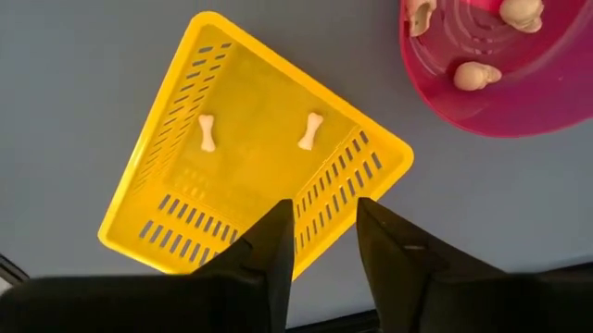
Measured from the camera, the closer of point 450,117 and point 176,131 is point 450,117.
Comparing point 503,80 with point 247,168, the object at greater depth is point 247,168.
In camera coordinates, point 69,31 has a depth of 17.4 cm.
